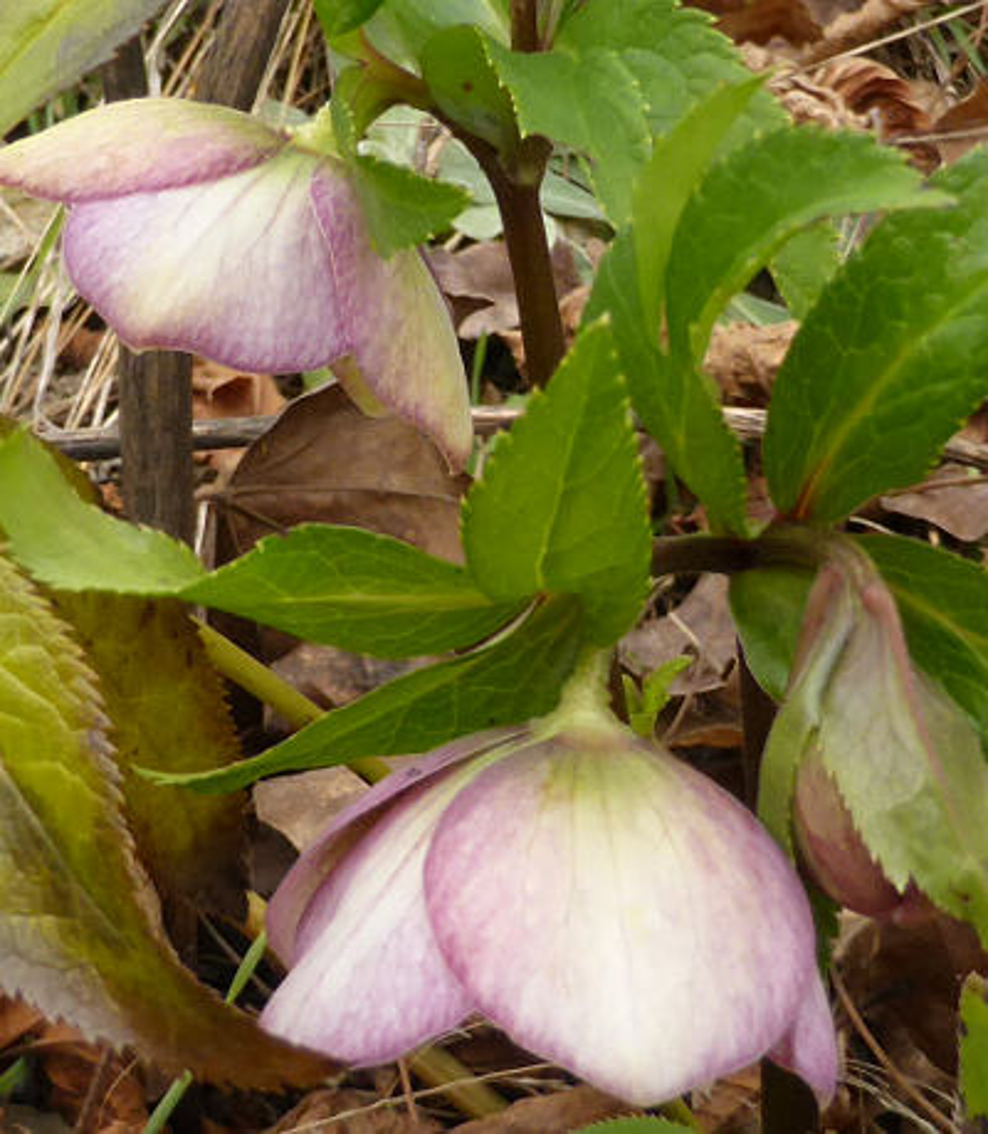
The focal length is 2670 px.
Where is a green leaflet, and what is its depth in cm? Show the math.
Location: (428, 702)
Edges: (156, 781), (581, 643)
Size in pixels = sqrt((581 - 156)^2 + (781 - 643)^2) = 447 px
Physical size: about 5.3 cm
Depth = focal length * physical size / size in pixels = 2670 * 5.3 / 447 = 31.7 cm
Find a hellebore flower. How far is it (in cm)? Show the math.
Location: (554, 915)
Edges: (282, 885), (811, 940)
Size in pixels = sqrt((811 - 282)^2 + (940 - 885)^2) = 532 px
Physical size: about 5.6 cm
Depth = focal length * physical size / size in pixels = 2670 * 5.6 / 532 = 28.1 cm
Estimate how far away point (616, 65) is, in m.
0.329
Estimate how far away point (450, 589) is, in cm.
30.3
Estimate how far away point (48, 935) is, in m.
0.318
